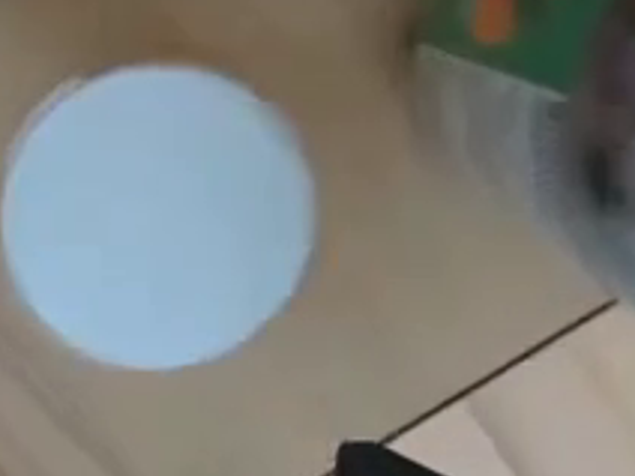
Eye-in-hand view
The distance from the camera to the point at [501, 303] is 22.4 centimeters.
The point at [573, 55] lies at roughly 13.2 centimeters from the camera.
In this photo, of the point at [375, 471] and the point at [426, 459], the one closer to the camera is the point at [375, 471].
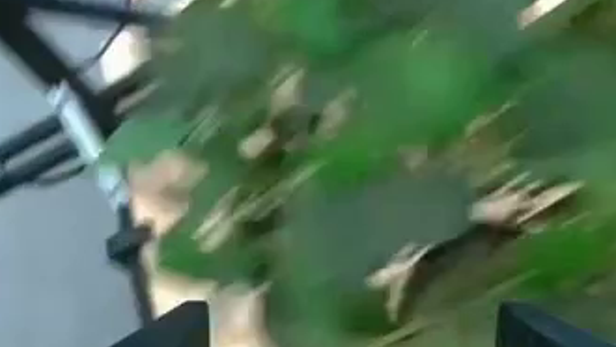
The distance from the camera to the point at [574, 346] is 8.4 centimeters.
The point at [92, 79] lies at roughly 80.0 centimeters from the camera.
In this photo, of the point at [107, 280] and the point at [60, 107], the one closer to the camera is the point at [60, 107].
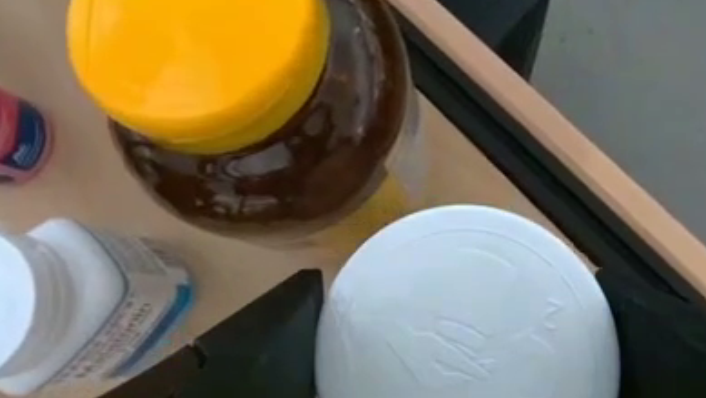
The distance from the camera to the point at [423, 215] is 10.2 centimeters.
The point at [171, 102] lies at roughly 11.0 centimeters from the camera.
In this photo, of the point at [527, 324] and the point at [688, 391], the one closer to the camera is the point at [688, 391].
